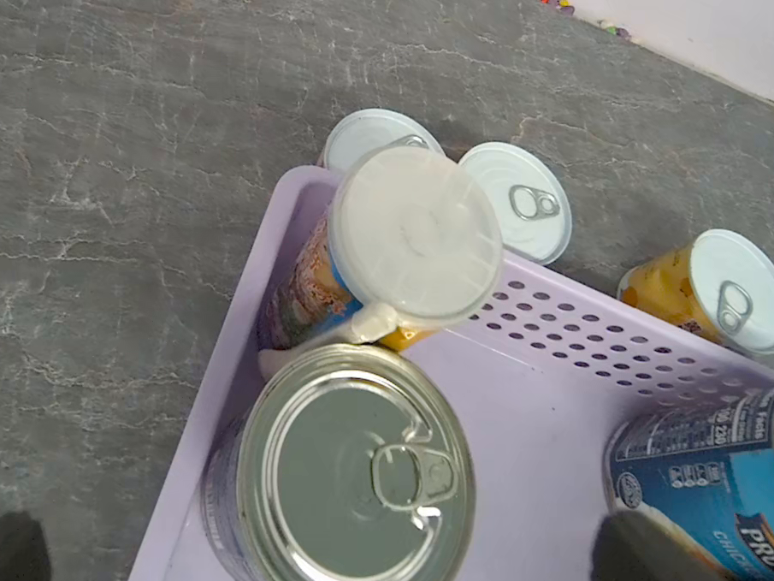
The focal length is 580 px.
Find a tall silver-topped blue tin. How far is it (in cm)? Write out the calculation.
Pixel: (356, 481)
Edges: (244, 421), (465, 557)
Size in pixels = √((465 - 244)² + (557 - 421)²) = 259 px
Real size ≈ 8.4 cm
Distance = focal length · real size / size in pixels = 580 · 8.4 / 259 = 18.8 cm
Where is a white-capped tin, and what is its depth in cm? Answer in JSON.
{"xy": [416, 233], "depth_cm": 20.5}
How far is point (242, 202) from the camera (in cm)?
35.4
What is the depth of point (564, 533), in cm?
32.0
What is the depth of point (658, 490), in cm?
30.9
